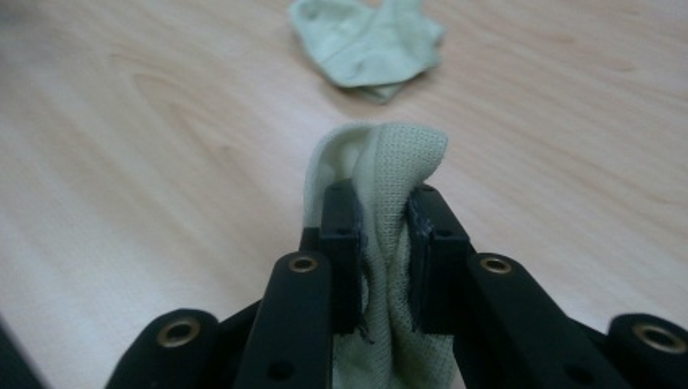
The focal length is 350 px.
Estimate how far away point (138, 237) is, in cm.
17.4
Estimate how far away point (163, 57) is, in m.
0.24
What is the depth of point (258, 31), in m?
0.25
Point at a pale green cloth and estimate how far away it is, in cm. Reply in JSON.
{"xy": [369, 44], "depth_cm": 23.2}
